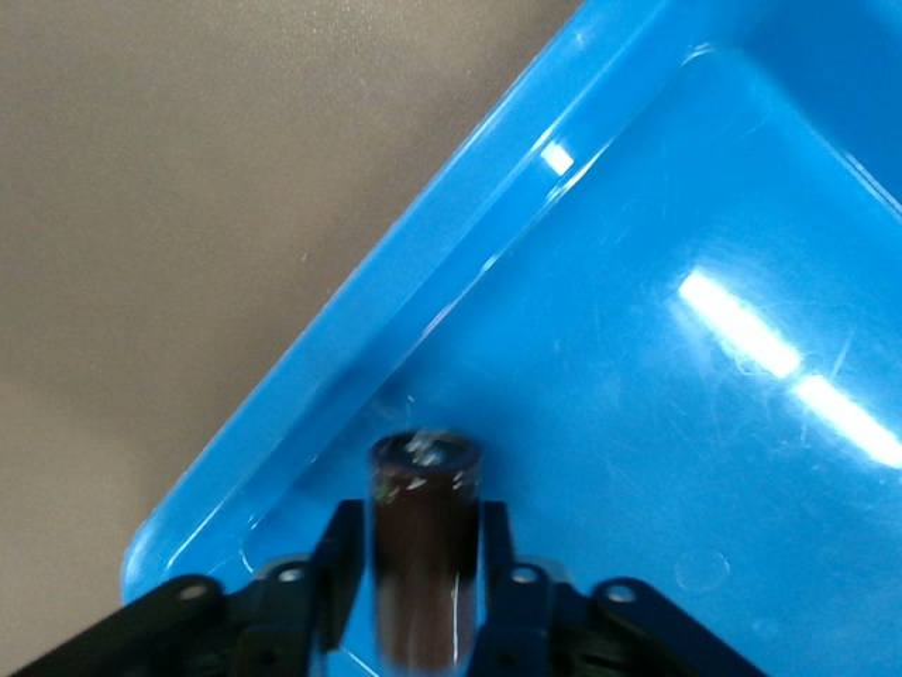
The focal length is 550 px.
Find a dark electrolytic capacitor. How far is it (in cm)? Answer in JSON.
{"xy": [424, 471], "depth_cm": 12.9}
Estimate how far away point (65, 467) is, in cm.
18.8
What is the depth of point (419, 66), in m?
0.147
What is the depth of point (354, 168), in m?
0.155
